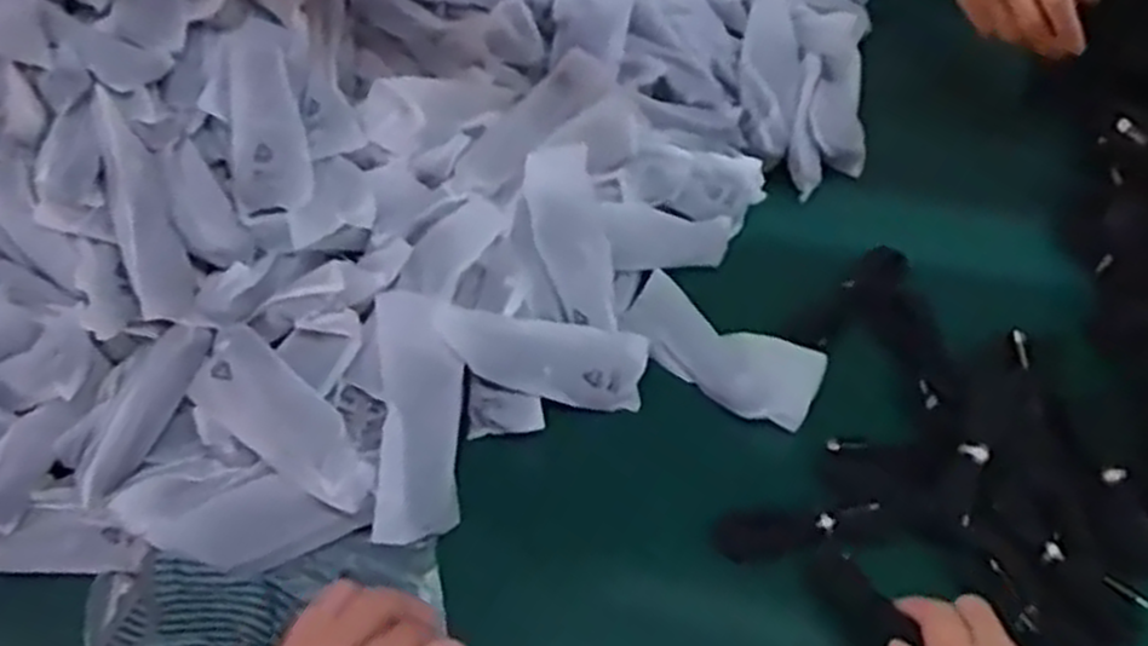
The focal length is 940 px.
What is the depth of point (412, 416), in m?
0.588
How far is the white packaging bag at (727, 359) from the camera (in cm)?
64.4
